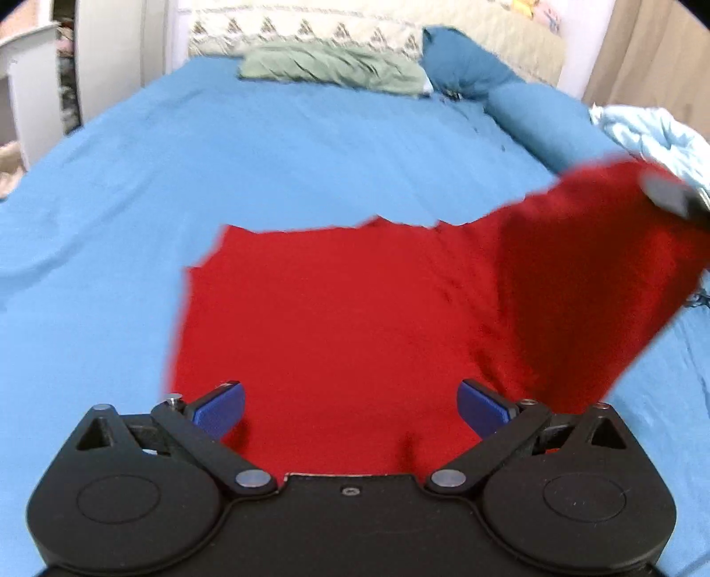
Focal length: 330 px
is the blue bed @ (289, 154) closer than 22 centimetres to the camera
Write 1 for yes and 0 for no. If it isn't there, say "none".

0

Find the depth of the surface at (499, 53). Round it. Don't use digits.

One hundred fourteen centimetres

Estimate the camera's range to the surface at (514, 421). Round it. Don't use digits.

Eight centimetres

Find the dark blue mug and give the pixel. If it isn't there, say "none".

none

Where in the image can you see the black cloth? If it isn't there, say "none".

none

